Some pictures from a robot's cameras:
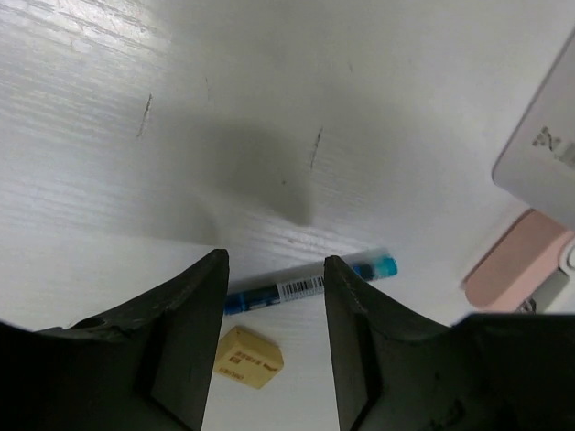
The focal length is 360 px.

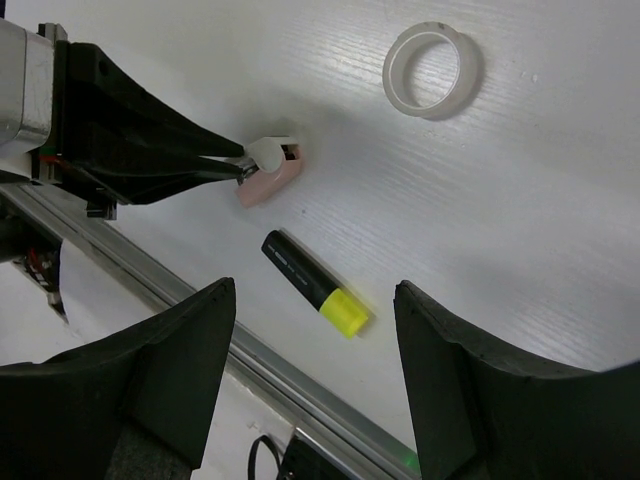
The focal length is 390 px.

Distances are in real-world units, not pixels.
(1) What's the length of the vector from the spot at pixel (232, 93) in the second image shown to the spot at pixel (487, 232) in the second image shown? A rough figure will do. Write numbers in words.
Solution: Twenty-three centimetres
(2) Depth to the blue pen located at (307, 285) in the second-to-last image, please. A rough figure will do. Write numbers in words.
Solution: Eighteen centimetres
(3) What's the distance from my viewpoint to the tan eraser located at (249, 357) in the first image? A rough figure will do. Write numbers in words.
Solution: Eighteen centimetres
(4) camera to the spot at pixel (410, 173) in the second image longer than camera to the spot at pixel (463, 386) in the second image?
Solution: Yes
